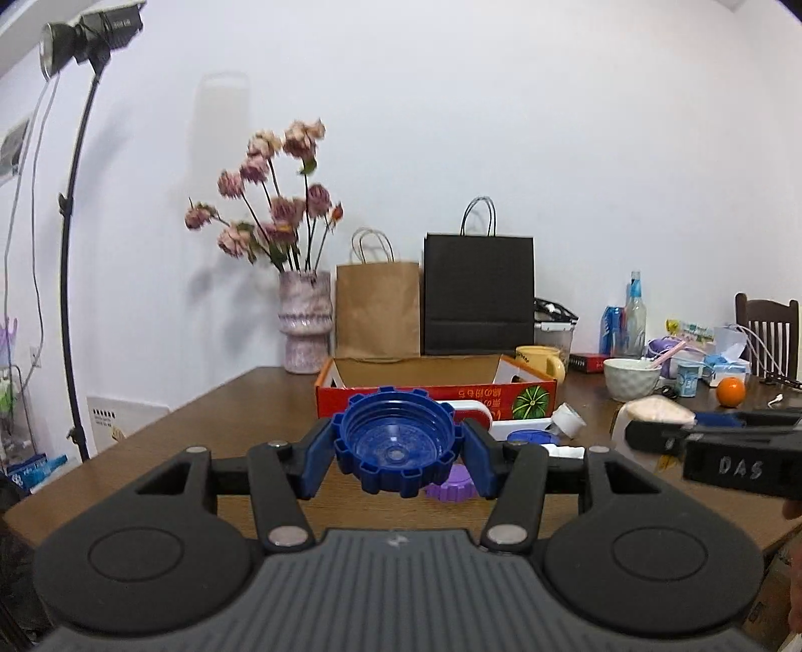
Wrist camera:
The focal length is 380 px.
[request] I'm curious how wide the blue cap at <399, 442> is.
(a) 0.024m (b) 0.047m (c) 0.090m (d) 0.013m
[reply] b
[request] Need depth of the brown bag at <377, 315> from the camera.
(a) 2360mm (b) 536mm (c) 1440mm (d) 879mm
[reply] d
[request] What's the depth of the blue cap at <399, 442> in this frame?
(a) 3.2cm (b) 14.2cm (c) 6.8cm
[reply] b
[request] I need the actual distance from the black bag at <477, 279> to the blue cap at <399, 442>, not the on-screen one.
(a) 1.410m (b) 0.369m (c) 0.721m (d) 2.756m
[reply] c
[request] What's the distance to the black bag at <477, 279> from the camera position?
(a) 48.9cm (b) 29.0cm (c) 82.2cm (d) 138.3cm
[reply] c
